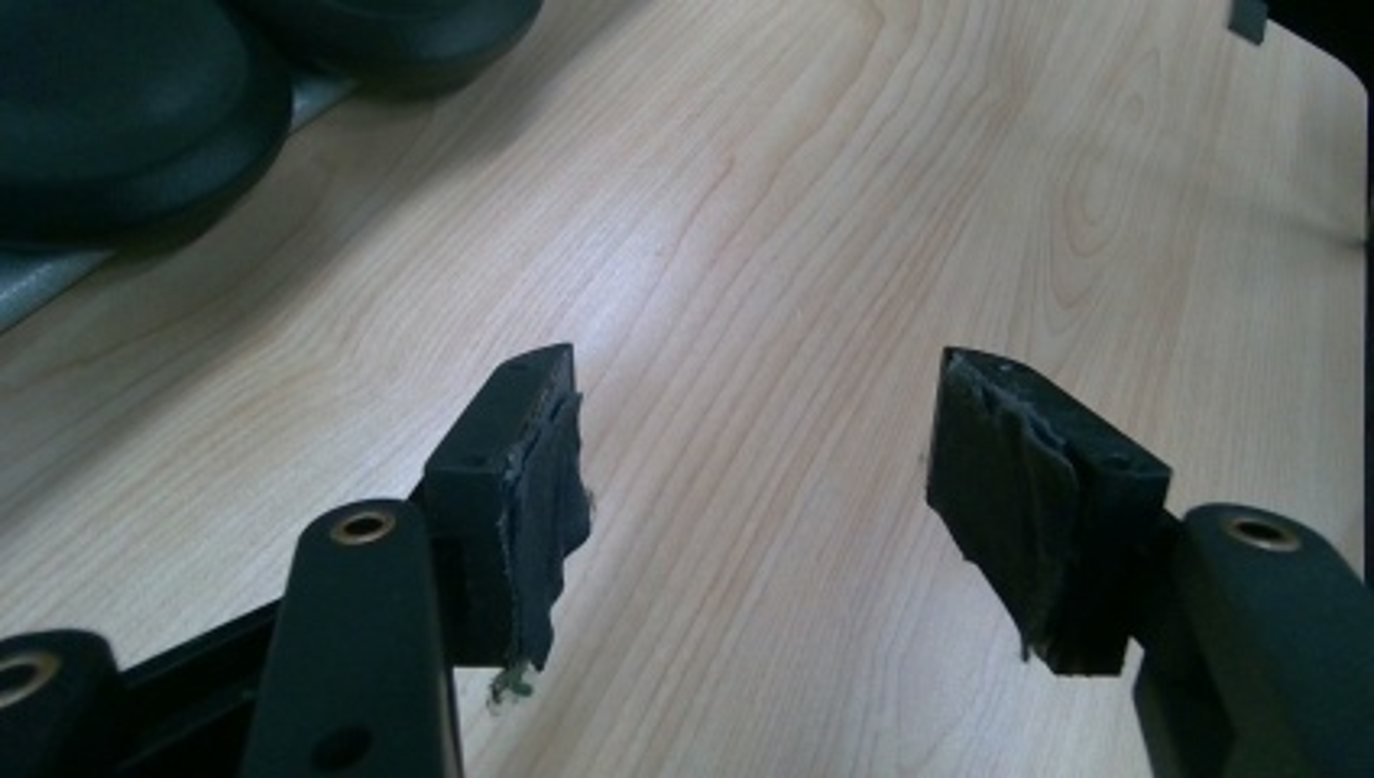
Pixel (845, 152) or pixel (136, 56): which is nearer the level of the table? pixel (845, 152)
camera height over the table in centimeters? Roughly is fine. 18 centimetres
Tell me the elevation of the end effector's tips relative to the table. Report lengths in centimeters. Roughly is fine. 8 centimetres
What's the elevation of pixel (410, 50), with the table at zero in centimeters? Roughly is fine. 3 centimetres
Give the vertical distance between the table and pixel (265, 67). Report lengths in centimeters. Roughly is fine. 3 centimetres
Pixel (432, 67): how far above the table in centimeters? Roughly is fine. 3 centimetres
